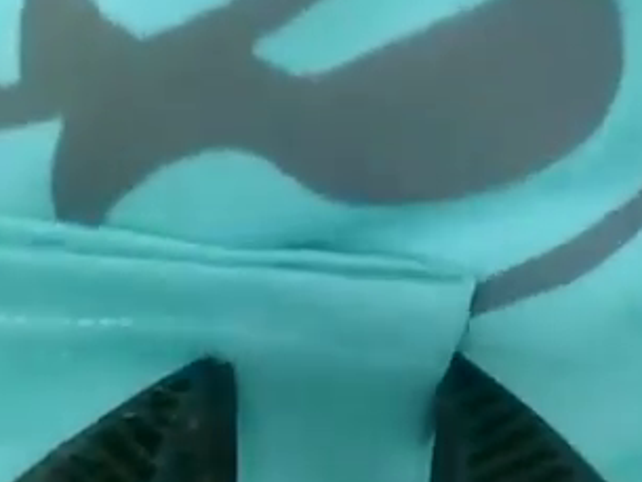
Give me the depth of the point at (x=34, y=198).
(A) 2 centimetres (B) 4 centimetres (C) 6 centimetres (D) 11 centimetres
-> D
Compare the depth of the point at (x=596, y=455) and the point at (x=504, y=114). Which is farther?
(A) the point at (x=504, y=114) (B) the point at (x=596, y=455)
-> B
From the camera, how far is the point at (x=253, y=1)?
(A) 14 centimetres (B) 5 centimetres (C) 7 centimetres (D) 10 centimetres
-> D
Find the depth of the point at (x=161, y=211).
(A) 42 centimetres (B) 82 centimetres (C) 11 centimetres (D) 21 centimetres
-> C
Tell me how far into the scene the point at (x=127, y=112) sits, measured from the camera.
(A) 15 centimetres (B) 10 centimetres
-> B
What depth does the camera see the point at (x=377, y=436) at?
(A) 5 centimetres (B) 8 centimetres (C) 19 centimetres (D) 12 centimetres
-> D
